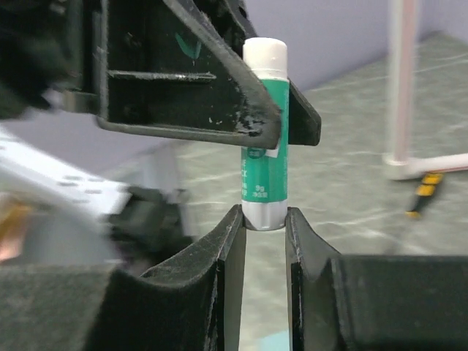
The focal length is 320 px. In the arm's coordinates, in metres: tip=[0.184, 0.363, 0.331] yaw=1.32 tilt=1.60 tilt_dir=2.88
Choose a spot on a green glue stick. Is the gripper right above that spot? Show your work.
Green glue stick: pixel (265, 50)
Going straight down, the gripper lands at: (268, 213)
Gap right in the image: about 0.013 m
Gap up in the image: about 0.031 m
Image right, in the arm's axes = (cos(yaw), sin(yaw)) = (cos(1.32), sin(1.32)) = (0.248, 0.969)
Image up, in the arm's axes = (-sin(yaw), cos(yaw)) = (-0.969, 0.248)
Move = gap right * image right + gap up * image up = 0.013 * (0.248, 0.969) + 0.031 * (-0.969, 0.248) = (-0.027, 0.020) m
New position = tip + move = (0.184, 0.363) + (-0.027, 0.020) = (0.157, 0.383) m
Length of the move = sqrt((-0.027)^2 + 0.020^2) = 0.034 m
Lined up (within 0.02 m)? 0.034 >= 0.02, so no
